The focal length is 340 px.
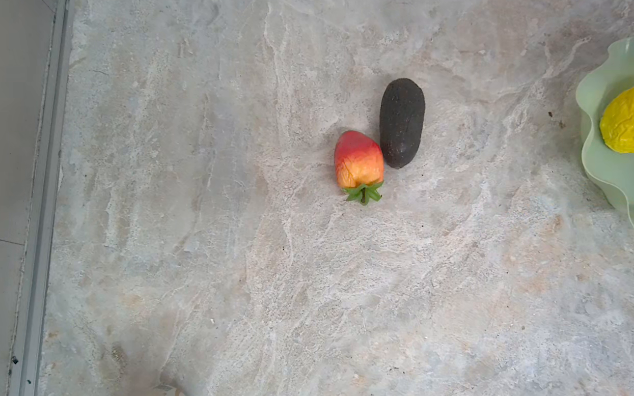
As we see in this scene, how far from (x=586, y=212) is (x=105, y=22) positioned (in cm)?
60.3

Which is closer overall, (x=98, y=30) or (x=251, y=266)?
(x=251, y=266)

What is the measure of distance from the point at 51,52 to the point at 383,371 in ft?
1.661

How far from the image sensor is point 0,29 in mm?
397

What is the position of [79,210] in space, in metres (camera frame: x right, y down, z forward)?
(-0.249, 0.014, 0.381)

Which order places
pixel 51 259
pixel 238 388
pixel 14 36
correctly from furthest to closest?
pixel 14 36 > pixel 51 259 > pixel 238 388

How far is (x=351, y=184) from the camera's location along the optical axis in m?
0.353

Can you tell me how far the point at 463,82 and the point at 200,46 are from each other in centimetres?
31.9

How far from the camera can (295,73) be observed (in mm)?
419

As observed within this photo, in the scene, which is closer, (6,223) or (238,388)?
(238,388)

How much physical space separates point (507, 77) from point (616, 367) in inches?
12.84

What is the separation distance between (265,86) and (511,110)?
0.295 metres

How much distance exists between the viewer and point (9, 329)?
14.50 inches

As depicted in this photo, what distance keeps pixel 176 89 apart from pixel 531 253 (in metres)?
0.436

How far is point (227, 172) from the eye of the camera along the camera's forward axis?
0.387 metres

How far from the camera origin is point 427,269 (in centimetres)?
35.7

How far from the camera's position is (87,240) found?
1.220ft

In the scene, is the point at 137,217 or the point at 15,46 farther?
the point at 15,46

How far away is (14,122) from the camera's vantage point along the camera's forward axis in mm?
397

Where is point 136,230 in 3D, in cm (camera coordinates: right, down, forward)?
(-18.8, 3.3, 37.3)

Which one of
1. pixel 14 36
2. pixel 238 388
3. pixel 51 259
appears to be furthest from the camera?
pixel 14 36

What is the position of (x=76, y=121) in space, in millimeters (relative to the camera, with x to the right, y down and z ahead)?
(-267, -78, 409)

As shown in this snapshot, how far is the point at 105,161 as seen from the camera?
0.394 metres
